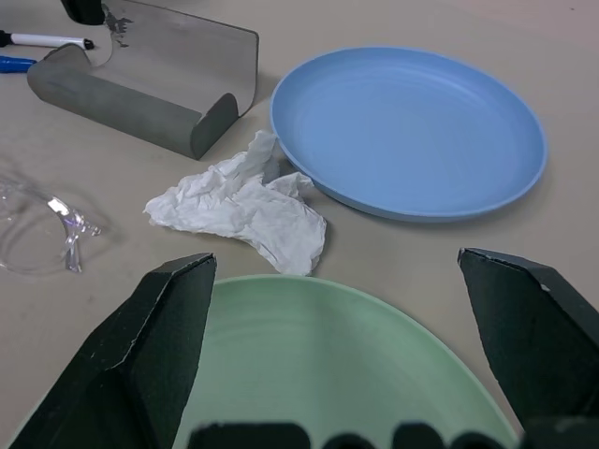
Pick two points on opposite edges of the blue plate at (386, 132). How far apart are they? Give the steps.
True span ~ 17.9 cm
Endpoints: (271, 117), (546, 153)
Apparent span = sqrt((546 - 271)**2 + (153 - 117)**2) = 277 px
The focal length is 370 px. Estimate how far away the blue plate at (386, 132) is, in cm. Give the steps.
Depth = focal length * true span / apparent span = 370 * 17.9 / 277 = 23.9 cm
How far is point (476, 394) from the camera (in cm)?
15.3
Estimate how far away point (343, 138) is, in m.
0.255
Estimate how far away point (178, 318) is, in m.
0.075
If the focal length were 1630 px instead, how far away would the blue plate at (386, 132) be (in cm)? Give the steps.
Depth = focal length * true span / apparent span = 1630 * 17.9 / 277 = 105.3 cm
